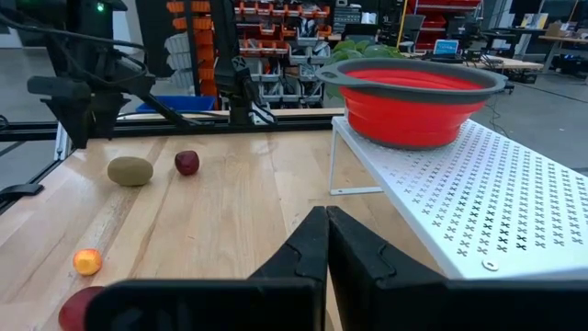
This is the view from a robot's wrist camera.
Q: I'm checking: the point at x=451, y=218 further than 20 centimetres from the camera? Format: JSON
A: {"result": true}
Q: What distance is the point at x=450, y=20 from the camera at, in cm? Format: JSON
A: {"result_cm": 483.2}
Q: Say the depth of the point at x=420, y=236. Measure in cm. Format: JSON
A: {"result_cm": 23.4}
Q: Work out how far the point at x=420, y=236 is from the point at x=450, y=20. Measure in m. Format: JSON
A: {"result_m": 5.775}
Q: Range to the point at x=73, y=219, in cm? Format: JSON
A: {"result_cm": 43.6}
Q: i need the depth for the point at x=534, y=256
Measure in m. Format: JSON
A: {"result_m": 0.202}
